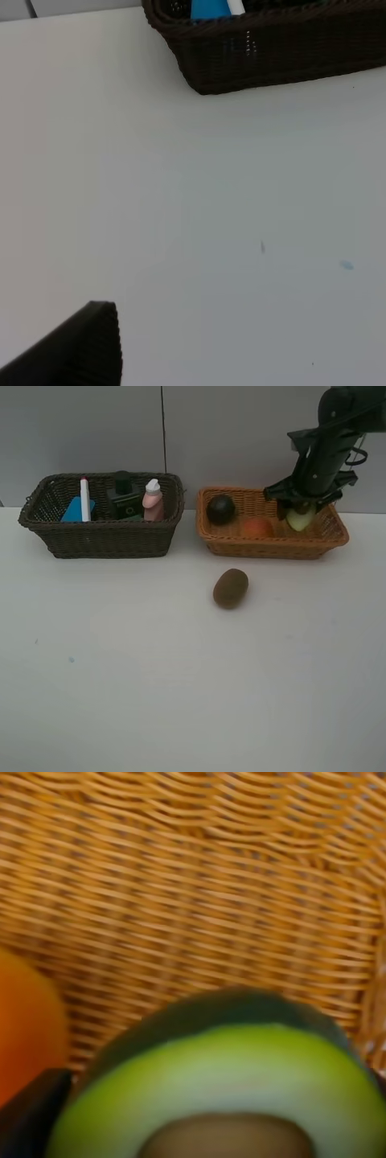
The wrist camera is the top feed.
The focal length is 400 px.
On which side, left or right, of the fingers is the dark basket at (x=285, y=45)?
Right.
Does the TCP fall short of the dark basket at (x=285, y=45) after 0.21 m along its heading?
Yes.
